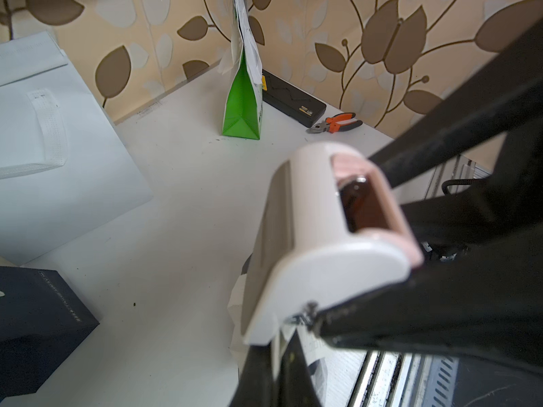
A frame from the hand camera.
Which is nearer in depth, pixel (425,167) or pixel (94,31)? pixel (425,167)
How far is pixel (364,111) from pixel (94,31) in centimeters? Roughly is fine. 69
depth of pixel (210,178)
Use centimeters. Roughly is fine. 50
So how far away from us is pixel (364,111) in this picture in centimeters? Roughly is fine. 70
